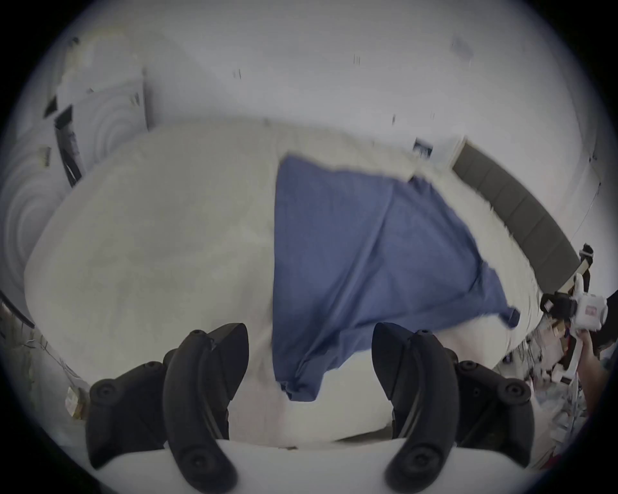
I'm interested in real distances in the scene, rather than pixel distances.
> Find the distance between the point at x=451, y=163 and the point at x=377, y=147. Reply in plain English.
It comes to 29.6 in.
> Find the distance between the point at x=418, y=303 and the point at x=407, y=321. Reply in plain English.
It comes to 1.8 in.
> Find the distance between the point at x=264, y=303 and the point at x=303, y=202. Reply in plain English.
It comes to 8.1 in.
